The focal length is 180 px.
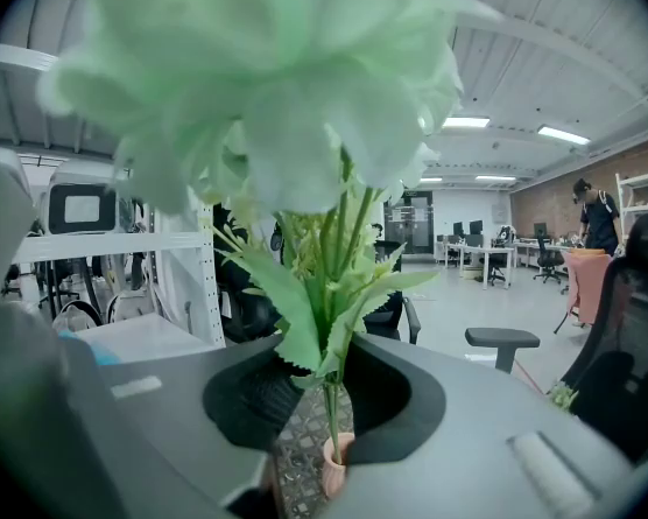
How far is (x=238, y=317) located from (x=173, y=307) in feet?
1.219

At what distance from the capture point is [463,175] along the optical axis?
3.449 metres

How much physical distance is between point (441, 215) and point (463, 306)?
3030 millimetres

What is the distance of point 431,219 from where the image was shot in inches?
163.52

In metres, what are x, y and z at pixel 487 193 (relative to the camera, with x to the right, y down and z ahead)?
(4.758, -1.851, 3.724)

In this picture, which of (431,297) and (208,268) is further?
(431,297)

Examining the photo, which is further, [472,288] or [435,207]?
[435,207]

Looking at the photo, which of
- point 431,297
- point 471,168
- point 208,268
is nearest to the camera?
point 208,268

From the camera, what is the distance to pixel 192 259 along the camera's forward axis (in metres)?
0.893

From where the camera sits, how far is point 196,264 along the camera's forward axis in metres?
0.915

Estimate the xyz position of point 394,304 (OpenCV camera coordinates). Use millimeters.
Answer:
(399, 263, 949)

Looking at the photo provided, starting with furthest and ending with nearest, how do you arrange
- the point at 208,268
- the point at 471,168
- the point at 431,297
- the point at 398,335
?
the point at 471,168 → the point at 431,297 → the point at 398,335 → the point at 208,268

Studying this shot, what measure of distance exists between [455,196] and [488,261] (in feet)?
7.646

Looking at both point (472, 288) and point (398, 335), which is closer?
point (398, 335)

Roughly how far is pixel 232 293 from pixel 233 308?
3.53 inches

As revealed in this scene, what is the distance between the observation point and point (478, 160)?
291.1cm

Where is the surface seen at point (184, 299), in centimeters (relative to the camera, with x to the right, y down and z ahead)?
(-78.0, 23.3, 83.9)

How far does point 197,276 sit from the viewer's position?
922 millimetres

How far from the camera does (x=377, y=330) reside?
986 mm

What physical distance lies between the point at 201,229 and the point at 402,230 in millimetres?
4697

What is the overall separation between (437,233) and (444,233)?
0.650 feet

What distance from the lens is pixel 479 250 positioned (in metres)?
2.465

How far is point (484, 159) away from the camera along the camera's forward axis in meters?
2.792
